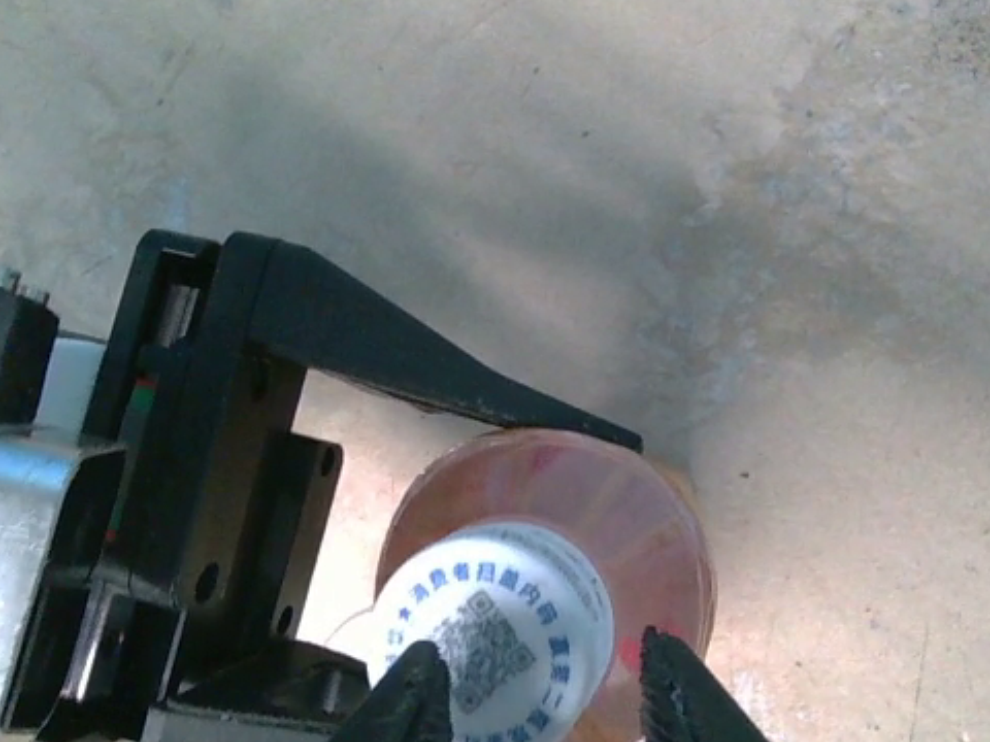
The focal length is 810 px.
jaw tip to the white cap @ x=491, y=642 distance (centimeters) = 0.9
